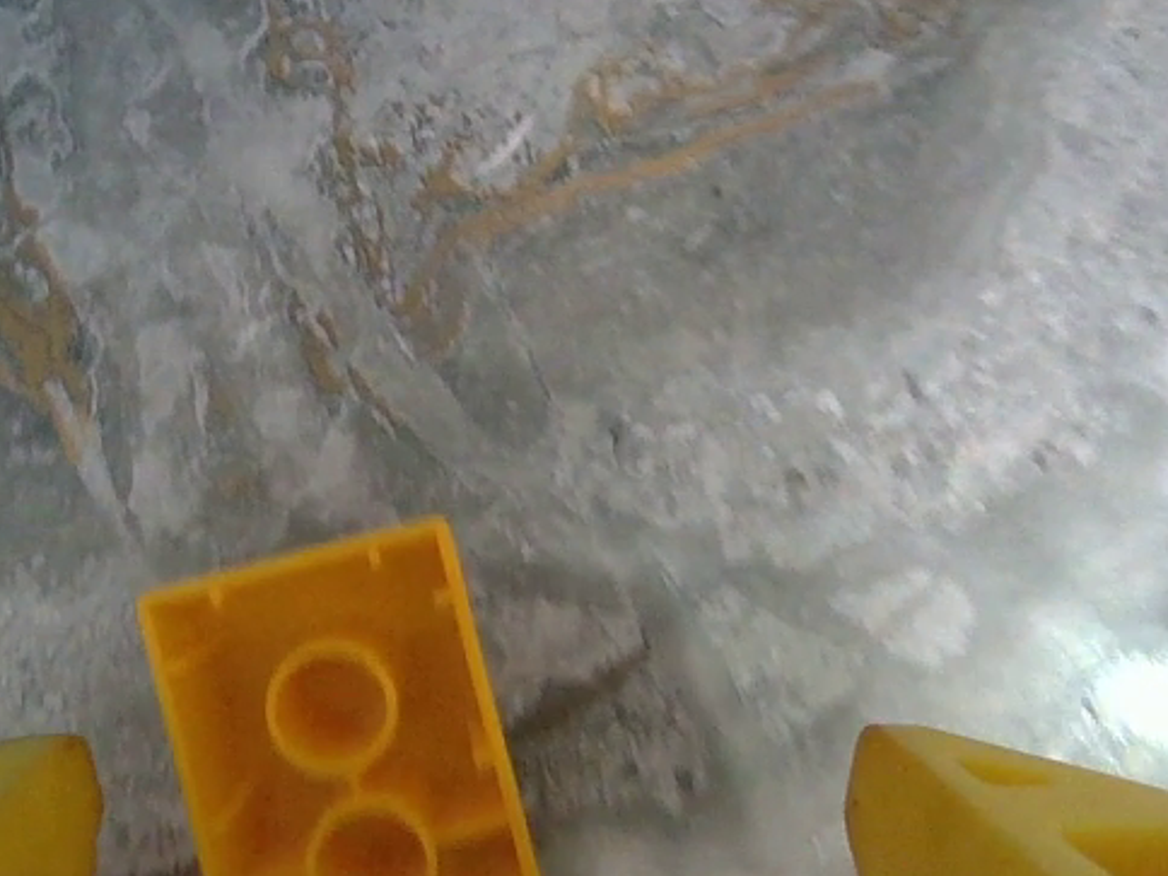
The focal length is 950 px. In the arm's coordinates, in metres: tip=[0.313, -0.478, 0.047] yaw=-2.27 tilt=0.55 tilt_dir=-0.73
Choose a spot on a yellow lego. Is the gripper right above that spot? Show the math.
Yellow lego: at (351, 775)
Spot straight below the gripper: (468, 778)
Offset right in the image ≈ -0.011 m
Offset up in the image ≈ 0.000 m
Image right, in the arm's axes = (cos(yaw), sin(yaw)) = (cos(-2.27), sin(-2.27)) = (-0.644, -0.765)
Image up, in the arm's axes = (-sin(yaw), cos(yaw)) = (0.765, -0.644)
Move = offset right × image right + offset up × image up = -0.011 × (-0.644, -0.765) + 0.000 × (0.765, -0.644) = (0.007, 0.008) m
Goal = tip + move = (0.313, -0.478) + (0.007, 0.008) = (0.320, -0.470) m
Distance to move = √(0.007² + 0.008²) = 0.011 m
Lined up (within 0.02 m)? 0.011 < 0.02, so yes
